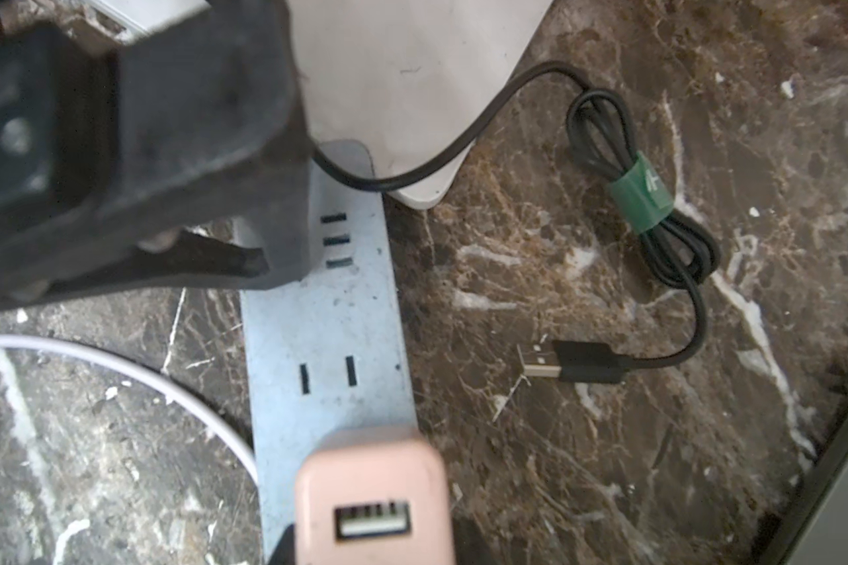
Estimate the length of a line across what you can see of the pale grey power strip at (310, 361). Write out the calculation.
Real size ≈ 4.3 cm
Opposite edges: (247, 367), (405, 352)
Size in pixels = √((405 - 247)² + (367 - 352)²) = 159 px
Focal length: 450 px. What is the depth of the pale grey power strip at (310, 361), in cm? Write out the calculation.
Distance from the camera = focal length × real size / size in pixels = 450 × 4.3 / 159 = 12.2 cm
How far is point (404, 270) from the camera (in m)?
0.16
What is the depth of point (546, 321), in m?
0.16
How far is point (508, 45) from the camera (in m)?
0.16
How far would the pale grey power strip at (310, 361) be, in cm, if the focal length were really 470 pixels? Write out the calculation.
Distance from the camera = focal length × real size / size in pixels = 470 × 4.3 / 159 = 12.7 cm
